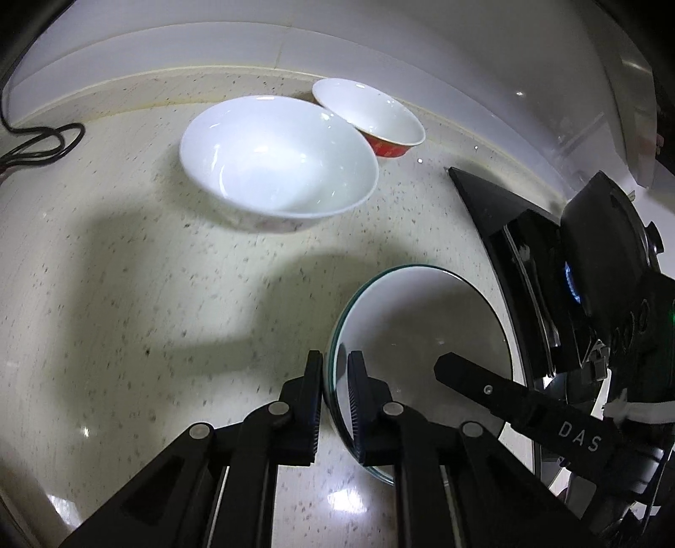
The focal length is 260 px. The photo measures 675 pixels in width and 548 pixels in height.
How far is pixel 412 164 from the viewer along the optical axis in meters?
0.22

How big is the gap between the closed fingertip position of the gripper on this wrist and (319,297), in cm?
3.1

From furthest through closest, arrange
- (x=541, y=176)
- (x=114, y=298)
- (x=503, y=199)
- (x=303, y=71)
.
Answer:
(x=541, y=176) > (x=503, y=199) > (x=303, y=71) > (x=114, y=298)

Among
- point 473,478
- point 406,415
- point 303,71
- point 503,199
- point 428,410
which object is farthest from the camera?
point 503,199

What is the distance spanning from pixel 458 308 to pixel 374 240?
2.70 inches

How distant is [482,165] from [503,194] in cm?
6.0

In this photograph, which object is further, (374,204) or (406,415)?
(374,204)

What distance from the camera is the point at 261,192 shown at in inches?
5.70

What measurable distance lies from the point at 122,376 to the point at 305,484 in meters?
0.10

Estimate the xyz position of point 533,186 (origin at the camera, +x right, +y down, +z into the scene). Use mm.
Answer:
(408, -206, 383)

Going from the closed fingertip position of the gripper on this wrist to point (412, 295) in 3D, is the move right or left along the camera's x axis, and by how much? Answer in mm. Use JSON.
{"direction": "right", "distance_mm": 43}

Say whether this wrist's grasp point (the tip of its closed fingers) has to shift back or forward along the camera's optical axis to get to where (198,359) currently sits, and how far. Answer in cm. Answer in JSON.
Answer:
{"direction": "back", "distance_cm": 2.9}

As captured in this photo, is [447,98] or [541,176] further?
[541,176]

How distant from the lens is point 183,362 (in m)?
0.10

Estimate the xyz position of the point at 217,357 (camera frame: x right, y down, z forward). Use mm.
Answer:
(-52, 32, 105)

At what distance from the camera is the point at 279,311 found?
0.408 ft

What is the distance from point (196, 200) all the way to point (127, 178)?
57mm

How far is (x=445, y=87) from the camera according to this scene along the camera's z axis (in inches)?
7.97

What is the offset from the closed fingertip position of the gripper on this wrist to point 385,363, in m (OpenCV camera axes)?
(0.029, 0.008, 0.007)

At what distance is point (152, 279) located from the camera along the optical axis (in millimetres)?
105

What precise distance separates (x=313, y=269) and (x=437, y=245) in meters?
0.11

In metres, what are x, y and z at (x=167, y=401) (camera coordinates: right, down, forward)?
(-0.073, 0.050, 0.089)

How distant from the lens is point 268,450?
62mm

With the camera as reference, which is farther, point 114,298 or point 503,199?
point 503,199

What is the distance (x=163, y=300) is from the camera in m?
0.10

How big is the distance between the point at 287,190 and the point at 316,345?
9.5cm

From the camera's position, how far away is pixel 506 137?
0.28 metres
